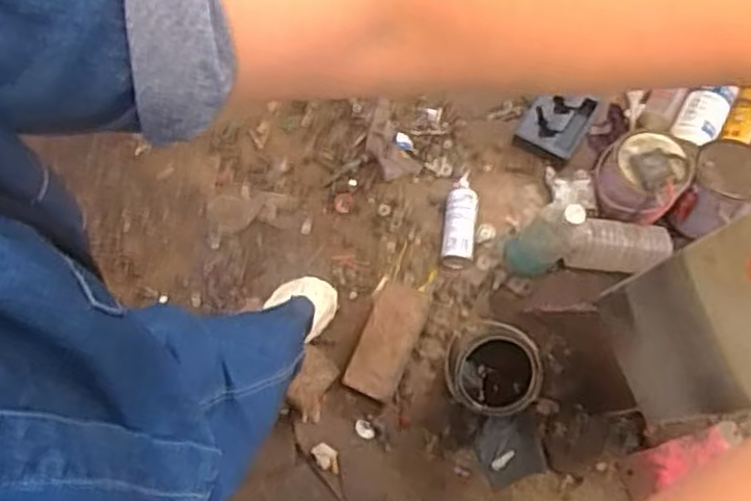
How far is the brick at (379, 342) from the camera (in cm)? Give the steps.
Edges: (410, 286), (364, 395)
True size ≈ 23.8 cm
Size in the image = √((410 - 364)² + (395 - 286)²) = 118 px
Focal length ≈ 760 px
Depth = focal length × true size / size in the image = 760 × 23.8 / 118 = 153.3 cm
